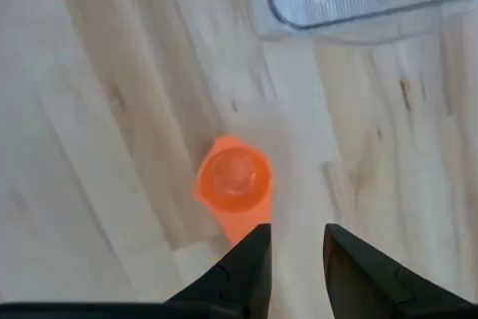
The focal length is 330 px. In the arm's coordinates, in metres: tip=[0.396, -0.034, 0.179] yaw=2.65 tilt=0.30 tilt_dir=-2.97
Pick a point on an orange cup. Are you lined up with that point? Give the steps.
Orange cup: at (233, 180)
Where the gripper would land: (232, 171)
Offset right in the image ≈ 0.001 m
Offset up in the image ≈ -0.008 m
Image right, in the arm's axes = (cos(yaw), sin(yaw)) = (cos(2.65), sin(2.65)) = (-0.882, 0.472)
Image up, in the arm's axes = (-sin(yaw), cos(yaw)) = (-0.472, -0.882)
Move = offset right · image right + offset up · image up = 0.001 · (-0.882, 0.472) + (-0.008) · (-0.472, -0.882) = (0.003, 0.008) m
New position = tip + move = (0.396, -0.034) + (0.003, 0.008) = (0.399, -0.026) m
Length of the move = √(0.003² + 0.008²) = 0.009 m
Lined up (within 0.02 m)? 0.009 < 0.02, so yes
